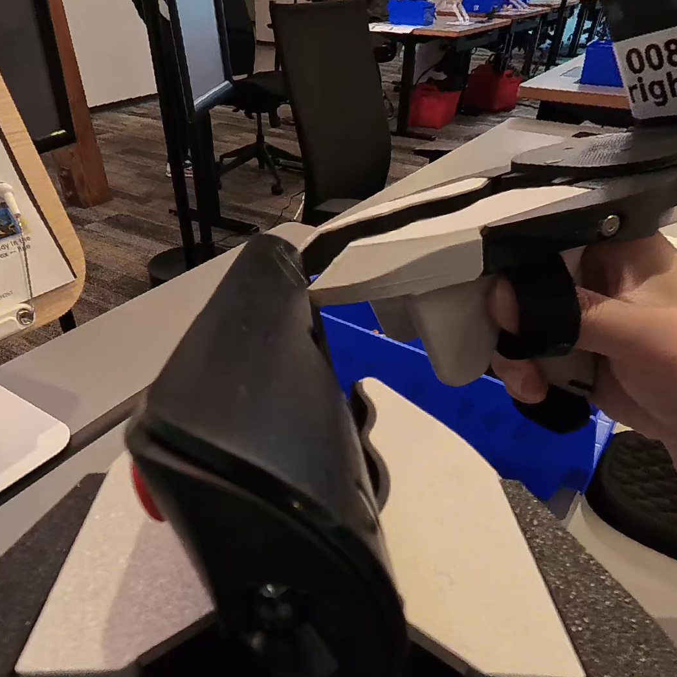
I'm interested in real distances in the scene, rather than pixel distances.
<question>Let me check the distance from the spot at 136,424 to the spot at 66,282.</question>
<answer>41.5 centimetres</answer>
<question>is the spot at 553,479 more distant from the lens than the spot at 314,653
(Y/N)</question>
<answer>Y</answer>
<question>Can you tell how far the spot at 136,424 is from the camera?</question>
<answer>4.4 centimetres</answer>
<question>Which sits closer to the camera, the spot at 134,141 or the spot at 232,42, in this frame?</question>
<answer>the spot at 232,42</answer>
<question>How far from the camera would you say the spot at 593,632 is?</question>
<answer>6.5 centimetres</answer>
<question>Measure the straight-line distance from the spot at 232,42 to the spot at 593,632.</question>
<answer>348.7 centimetres</answer>
